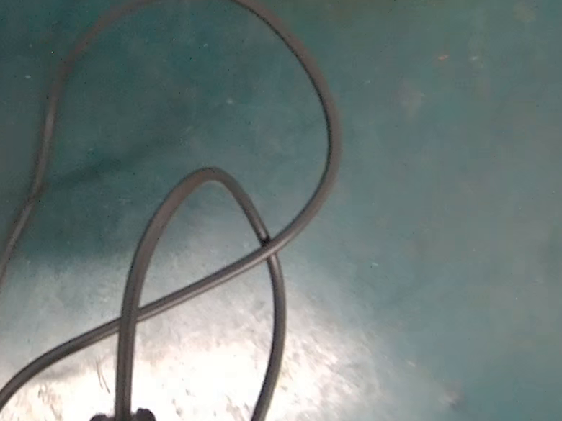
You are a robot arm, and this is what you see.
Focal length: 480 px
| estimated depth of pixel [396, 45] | 201 millimetres. |
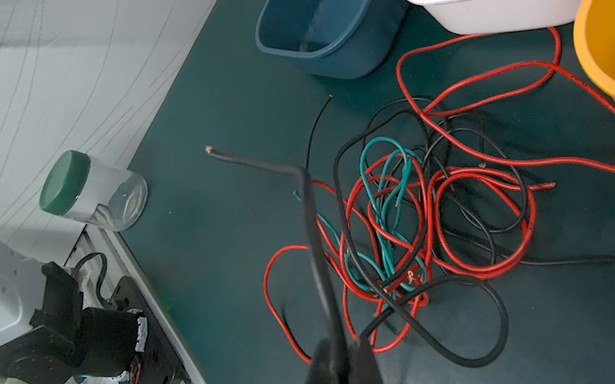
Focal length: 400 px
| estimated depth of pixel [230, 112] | 550 millimetres. |
